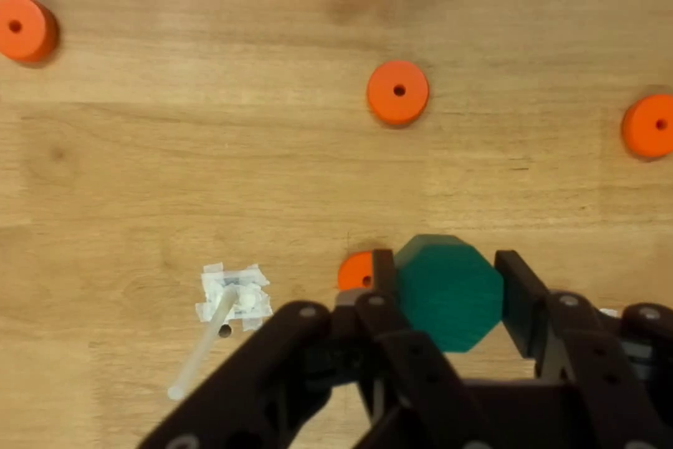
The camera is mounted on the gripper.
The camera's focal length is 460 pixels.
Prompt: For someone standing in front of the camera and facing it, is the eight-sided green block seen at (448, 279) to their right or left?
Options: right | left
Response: left

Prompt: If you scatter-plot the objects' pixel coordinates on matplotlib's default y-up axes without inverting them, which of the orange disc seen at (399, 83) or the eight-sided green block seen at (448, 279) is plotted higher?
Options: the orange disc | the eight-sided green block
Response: the eight-sided green block

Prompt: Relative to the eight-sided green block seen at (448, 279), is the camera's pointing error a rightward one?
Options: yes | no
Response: no

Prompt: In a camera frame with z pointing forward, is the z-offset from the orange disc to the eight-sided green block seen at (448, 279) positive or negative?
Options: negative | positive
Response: negative

